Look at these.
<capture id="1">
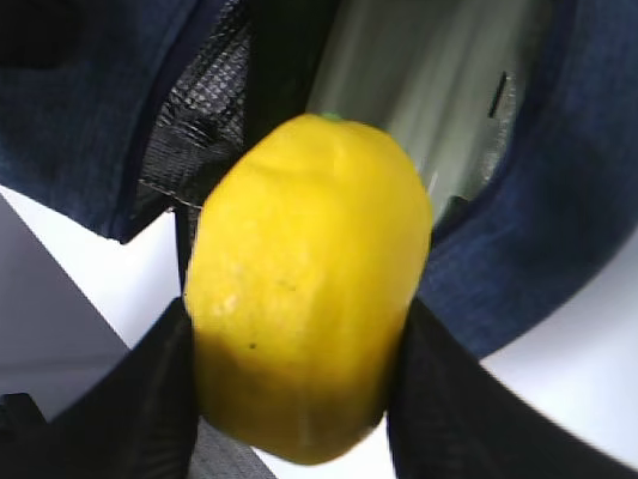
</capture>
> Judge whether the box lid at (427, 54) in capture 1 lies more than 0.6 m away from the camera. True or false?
false
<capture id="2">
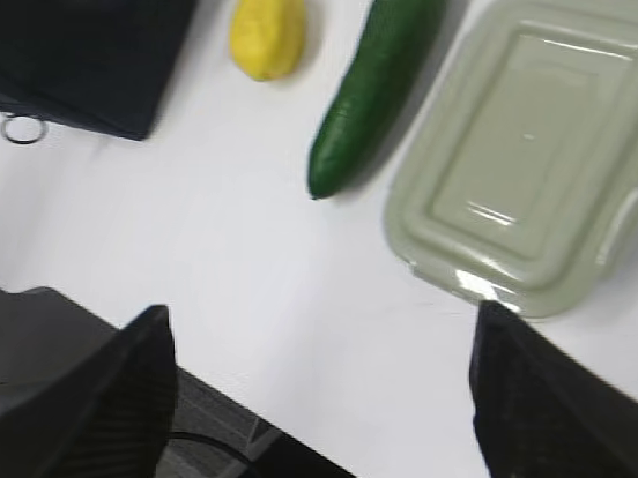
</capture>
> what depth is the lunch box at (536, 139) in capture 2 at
Depth: 0.24 m.
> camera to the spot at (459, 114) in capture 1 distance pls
Depth: 0.23 m.
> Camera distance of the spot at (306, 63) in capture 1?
0.27 m, roughly.
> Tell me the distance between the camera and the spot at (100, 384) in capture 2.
Maybe 0.09 m.
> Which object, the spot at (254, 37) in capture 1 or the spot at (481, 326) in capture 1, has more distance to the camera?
It's the spot at (254, 37) in capture 1.
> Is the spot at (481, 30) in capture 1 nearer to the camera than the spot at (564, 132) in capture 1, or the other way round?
That would be the spot at (564, 132) in capture 1.
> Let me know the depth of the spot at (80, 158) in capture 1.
The spot at (80, 158) in capture 1 sits about 0.17 m away.
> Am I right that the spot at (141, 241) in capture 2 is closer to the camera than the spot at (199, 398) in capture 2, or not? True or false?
true
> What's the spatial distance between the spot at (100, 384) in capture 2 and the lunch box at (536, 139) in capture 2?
I'd say 0.21 m.
